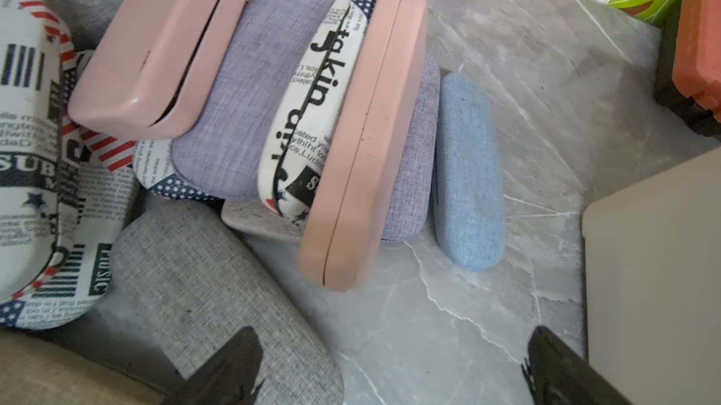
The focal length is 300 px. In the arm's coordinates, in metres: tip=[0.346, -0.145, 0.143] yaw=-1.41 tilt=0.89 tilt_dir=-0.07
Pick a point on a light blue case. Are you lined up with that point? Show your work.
Light blue case: pixel (470, 170)
Going straight down, the gripper lands at: (343, 323)
Error right in the image ≈ 0.089 m
Error up in the image ≈ 0.104 m
Image right, in the arm's axes = (cos(yaw), sin(yaw)) = (cos(-1.41), sin(-1.41)) = (0.160, -0.987)
Image up, in the arm's axes = (-sin(yaw), cos(yaw)) = (0.987, 0.160)
Move = error right · image right + error up · image up = 0.089 · (0.160, -0.987) + 0.104 · (0.987, 0.160) = (0.117, -0.071) m
Target = tip + move = (0.346, -0.145) + (0.117, -0.071) = (0.463, -0.216) m
Distance to move = √(0.117² + (-0.071)²) = 0.137 m
Lined up (within 0.02 m)? 0.137 ≥ 0.02, so no
